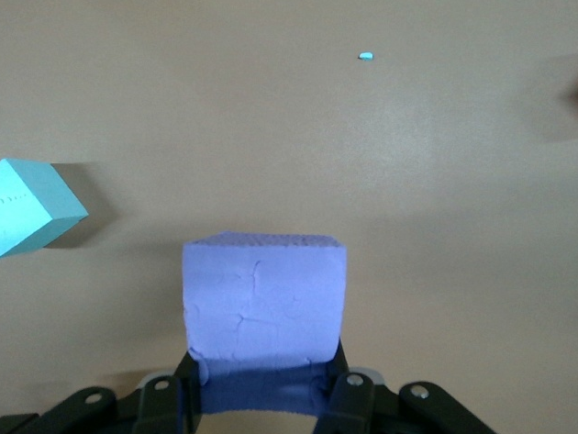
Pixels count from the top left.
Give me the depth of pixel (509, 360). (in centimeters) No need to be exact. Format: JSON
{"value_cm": 37}
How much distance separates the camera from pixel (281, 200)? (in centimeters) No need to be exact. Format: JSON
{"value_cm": 35}
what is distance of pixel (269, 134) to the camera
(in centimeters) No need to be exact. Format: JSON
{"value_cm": 35}
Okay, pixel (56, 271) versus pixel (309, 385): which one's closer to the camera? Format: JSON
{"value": "pixel (309, 385)"}
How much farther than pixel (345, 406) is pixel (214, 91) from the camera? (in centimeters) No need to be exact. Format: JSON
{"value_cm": 24}
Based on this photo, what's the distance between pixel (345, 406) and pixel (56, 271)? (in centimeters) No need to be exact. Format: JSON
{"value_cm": 35}
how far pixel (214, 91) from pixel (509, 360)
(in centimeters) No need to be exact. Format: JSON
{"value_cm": 41}
